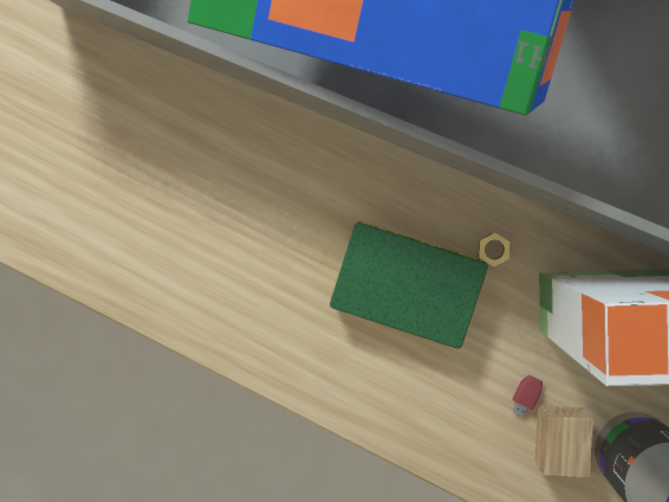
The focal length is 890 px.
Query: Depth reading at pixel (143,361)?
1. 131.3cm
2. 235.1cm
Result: 1
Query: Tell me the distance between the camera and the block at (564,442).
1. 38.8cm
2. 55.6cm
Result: 2
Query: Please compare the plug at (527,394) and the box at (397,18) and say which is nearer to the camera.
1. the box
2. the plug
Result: 1
